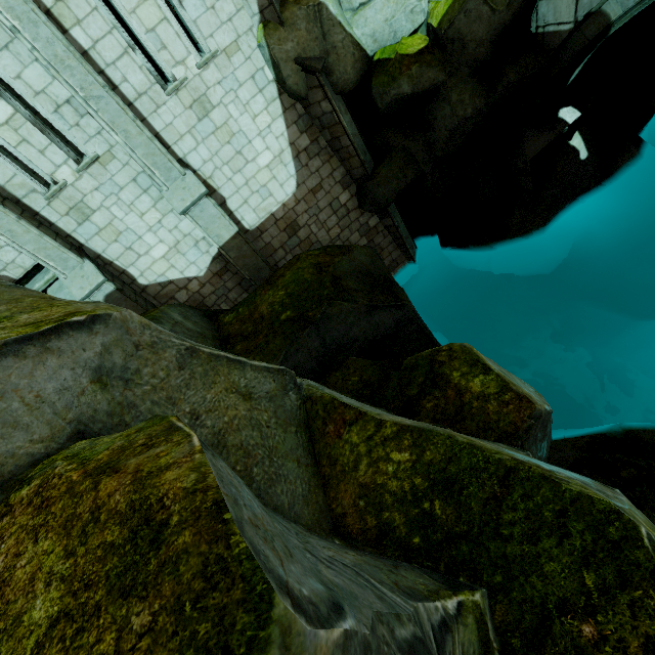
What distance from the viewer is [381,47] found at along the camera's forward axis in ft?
25.7

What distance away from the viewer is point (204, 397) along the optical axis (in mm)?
2691

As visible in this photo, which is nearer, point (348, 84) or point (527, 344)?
point (348, 84)

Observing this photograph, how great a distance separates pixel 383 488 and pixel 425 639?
0.99 m

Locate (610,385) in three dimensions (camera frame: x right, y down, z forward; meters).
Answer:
(7.89, 1.61, 9.13)

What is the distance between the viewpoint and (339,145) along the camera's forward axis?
914 cm

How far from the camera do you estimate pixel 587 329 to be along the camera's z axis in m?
10.3

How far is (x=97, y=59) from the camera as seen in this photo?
638 cm

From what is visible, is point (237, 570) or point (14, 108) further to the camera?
point (14, 108)

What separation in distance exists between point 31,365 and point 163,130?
24.5 feet

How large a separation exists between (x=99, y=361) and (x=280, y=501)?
5.51 feet

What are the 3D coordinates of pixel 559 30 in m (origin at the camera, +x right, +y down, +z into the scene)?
(4.89, -6.27, 6.91)

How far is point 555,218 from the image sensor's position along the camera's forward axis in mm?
10594

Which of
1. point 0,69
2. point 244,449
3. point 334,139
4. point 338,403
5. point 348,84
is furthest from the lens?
point 334,139

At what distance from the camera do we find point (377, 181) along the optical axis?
9125 mm

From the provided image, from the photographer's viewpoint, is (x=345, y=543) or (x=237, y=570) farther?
(x=345, y=543)

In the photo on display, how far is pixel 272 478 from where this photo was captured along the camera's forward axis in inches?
102

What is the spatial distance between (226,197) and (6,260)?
562 centimetres

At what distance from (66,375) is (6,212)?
6880 millimetres

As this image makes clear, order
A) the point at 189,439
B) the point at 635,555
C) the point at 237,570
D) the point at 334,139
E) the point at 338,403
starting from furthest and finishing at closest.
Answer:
1. the point at 334,139
2. the point at 338,403
3. the point at 635,555
4. the point at 189,439
5. the point at 237,570

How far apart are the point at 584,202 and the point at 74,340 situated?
44.9 feet

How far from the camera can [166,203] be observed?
26.8ft

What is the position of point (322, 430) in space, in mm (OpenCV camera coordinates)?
(-43, 956, 3043)
